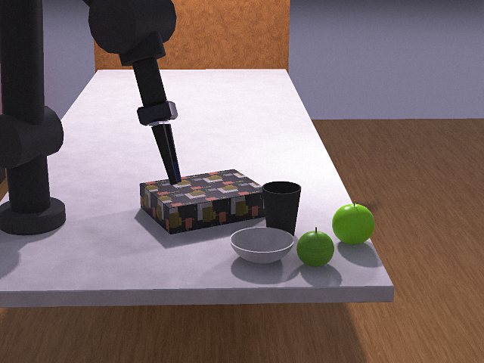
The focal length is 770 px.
<question>Quick one: depth of the box seen at (203, 200)?</question>
<answer>Roughly 1.50 m.</answer>
<question>Now find how far the bowl seen at (262, 243) is from the cup seen at (281, 205).</question>
<answer>Roughly 0.08 m.</answer>
<question>Determine the distance from pixel (244, 237) to pixel (301, 199).</question>
<answer>Roughly 0.29 m.</answer>
